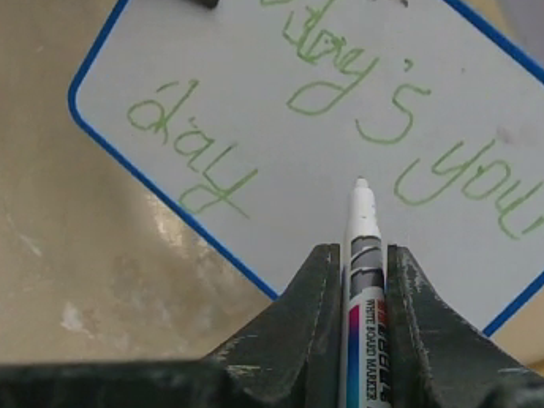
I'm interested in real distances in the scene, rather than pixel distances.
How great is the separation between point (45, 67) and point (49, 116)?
52mm

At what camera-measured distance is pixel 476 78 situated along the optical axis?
0.313 metres

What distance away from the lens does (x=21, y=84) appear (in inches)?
23.42

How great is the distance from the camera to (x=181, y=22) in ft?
1.227

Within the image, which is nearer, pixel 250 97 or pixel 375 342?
pixel 375 342

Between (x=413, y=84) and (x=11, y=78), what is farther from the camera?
(x=11, y=78)

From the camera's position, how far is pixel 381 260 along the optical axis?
0.474 ft

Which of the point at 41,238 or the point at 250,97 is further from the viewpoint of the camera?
the point at 41,238

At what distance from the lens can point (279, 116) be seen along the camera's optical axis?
36.5 cm

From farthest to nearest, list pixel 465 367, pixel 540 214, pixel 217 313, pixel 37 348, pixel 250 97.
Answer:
pixel 217 313
pixel 37 348
pixel 250 97
pixel 540 214
pixel 465 367

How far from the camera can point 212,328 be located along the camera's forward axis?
0.540 meters

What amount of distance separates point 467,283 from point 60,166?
1.243 feet

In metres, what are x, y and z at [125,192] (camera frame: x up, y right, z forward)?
(0.011, -0.126, 0.574)

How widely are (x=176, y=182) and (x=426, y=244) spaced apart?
160mm

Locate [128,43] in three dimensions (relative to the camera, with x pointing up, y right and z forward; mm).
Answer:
(97, -85, 390)

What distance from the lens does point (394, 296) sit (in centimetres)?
11.3

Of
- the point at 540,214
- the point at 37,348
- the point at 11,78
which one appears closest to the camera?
the point at 540,214

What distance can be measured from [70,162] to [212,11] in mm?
262

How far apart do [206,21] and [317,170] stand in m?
0.108

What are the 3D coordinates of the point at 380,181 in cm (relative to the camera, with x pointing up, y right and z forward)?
(1.3, 6.1, 34.6)

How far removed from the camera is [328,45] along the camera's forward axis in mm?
344

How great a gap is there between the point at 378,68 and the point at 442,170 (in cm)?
6.6

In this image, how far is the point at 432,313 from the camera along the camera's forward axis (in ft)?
0.328
